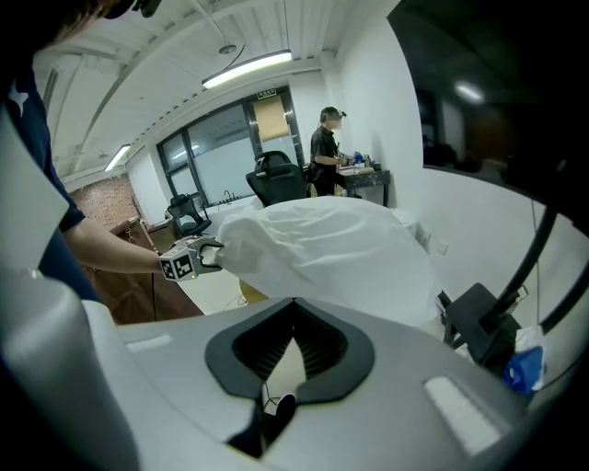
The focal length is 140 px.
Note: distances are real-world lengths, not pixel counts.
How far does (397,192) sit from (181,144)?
4286mm

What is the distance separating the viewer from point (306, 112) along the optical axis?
2017 mm

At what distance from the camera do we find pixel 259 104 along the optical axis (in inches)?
85.81

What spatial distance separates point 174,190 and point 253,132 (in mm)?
2593

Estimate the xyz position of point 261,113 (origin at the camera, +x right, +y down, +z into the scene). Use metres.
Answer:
(-0.659, -2.366, 2.276)

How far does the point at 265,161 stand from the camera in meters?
0.887

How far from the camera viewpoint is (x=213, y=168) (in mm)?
2784

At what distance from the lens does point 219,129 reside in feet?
7.844

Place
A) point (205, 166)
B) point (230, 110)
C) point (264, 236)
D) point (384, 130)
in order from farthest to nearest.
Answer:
point (205, 166) → point (230, 110) → point (384, 130) → point (264, 236)

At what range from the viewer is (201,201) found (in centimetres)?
311.5

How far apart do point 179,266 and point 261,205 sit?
2.831 meters

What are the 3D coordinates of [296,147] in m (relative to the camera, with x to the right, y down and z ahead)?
(0.045, -1.699, 2.590)

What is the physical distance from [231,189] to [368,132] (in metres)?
2.891

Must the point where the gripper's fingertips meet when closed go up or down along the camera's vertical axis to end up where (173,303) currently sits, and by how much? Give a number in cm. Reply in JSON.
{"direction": "down", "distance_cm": 35.9}

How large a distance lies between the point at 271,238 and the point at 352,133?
2.336 m

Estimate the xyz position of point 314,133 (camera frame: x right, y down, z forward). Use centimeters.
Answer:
(23.9, -118.1, 148.3)

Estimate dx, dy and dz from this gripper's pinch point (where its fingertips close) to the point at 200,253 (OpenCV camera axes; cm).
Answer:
(-27.9, 1.5, 26.6)

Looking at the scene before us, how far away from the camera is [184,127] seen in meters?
2.282

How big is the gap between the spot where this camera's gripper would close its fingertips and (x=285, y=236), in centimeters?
24.4

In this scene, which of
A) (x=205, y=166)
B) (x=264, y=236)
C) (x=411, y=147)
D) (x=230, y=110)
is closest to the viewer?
(x=264, y=236)

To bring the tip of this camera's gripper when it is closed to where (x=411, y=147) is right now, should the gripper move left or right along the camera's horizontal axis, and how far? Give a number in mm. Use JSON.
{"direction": "right", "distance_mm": 955}

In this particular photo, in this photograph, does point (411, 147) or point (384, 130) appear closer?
point (411, 147)

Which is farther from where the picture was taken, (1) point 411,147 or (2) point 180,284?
(2) point 180,284

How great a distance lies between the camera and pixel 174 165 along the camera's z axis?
267.6 centimetres

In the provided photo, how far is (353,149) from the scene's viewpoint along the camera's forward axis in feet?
6.369

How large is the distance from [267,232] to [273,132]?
9.606ft

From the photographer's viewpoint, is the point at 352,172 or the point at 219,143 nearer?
the point at 352,172
